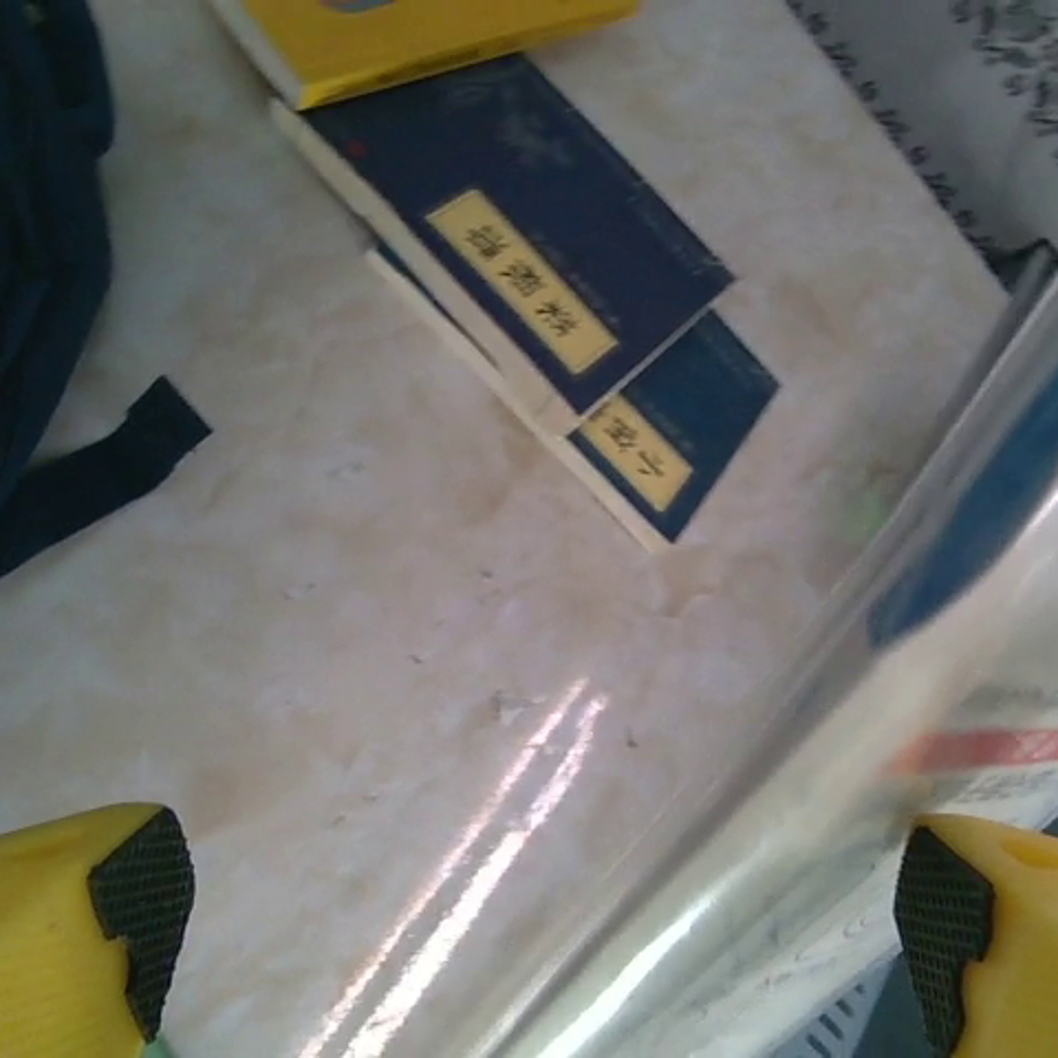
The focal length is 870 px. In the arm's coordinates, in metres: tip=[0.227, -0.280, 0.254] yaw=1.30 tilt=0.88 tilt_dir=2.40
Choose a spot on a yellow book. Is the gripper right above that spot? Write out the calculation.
Yellow book: pixel (320, 49)
Where the gripper would land: (206, 817)
Offset right in the image ≈ 0.005 m
Offset up in the image ≈ 0.300 m
Image right, in the arm's axes = (cos(yaw), sin(yaw)) = (cos(1.30), sin(1.30)) = (0.267, 0.964)
Image up, in the arm's axes = (-sin(yaw), cos(yaw)) = (-0.964, 0.267)
Move = offset right × image right + offset up × image up = 0.005 × (0.267, 0.964) + 0.300 × (-0.964, 0.267) = (-0.288, 0.085) m
Target = tip + move = (0.227, -0.280) + (-0.288, 0.085) = (-0.061, -0.195) m
Length of the move = √((-0.288)² + 0.085²) = 0.300 m
Lined up (within 0.02 m)? 0.300 ≥ 0.02, so no
